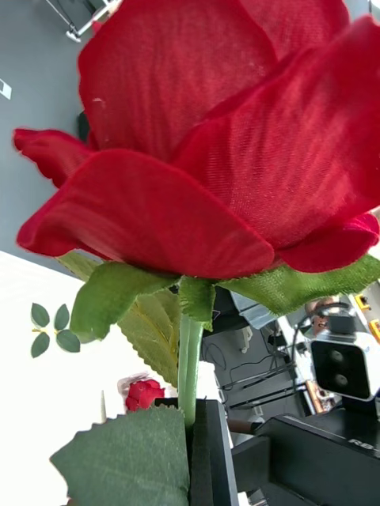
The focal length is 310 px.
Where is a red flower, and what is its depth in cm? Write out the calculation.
Position in the image: (138, 394)
Endpoints: (127, 398), (164, 390)
Size in the image = sqrt((164 - 127)**2 + (398 - 390)**2) = 38 px
Physical size ~ 7.1 cm
Depth = focal length * physical size / size in the image = 310 * 7.1 / 38 = 57.9 cm
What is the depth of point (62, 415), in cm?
48.2
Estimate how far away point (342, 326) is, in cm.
22.4
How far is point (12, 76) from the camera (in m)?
2.140
